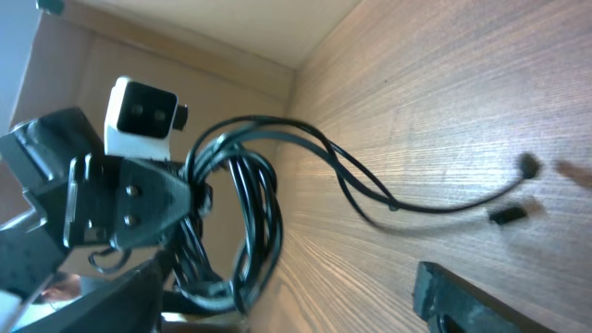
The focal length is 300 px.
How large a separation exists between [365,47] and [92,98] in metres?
0.790

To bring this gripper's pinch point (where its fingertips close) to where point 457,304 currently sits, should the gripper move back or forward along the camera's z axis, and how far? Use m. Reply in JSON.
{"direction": "back", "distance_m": 0.020}

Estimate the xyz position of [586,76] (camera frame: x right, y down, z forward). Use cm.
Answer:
(20.3, -6.2, 20.5)

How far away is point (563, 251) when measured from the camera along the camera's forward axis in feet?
0.631

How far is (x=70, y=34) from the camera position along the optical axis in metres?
0.856

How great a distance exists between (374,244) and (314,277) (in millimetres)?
170

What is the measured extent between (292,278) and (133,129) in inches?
18.16

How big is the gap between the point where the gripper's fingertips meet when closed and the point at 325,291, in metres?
0.405

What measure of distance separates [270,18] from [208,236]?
0.652 m

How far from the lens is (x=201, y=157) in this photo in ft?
0.607

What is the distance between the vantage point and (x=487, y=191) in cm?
25.1

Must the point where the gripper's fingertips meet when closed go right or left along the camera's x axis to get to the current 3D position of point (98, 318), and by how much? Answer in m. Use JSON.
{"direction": "left", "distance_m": 0.042}

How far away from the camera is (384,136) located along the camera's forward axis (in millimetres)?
418

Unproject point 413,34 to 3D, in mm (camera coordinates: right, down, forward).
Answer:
(168, -182, 413)

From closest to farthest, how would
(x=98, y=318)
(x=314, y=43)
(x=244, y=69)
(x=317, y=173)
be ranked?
(x=98, y=318) < (x=317, y=173) < (x=314, y=43) < (x=244, y=69)

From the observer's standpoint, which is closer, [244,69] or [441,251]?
[441,251]

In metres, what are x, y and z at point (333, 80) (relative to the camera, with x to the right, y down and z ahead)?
(0.090, -0.190, 0.662)

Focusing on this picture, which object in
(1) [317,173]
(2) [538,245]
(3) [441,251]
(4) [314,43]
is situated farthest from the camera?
(4) [314,43]

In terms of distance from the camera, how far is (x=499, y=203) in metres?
0.239

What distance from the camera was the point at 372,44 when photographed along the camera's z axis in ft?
1.719

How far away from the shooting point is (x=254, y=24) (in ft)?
2.658

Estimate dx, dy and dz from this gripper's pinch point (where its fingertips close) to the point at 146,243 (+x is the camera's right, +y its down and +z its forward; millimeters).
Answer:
(-100, 19, 110)

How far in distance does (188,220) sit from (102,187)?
0.252 feet

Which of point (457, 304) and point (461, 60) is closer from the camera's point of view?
point (457, 304)

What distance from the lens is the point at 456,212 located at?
0.905 ft

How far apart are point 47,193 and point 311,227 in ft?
1.351
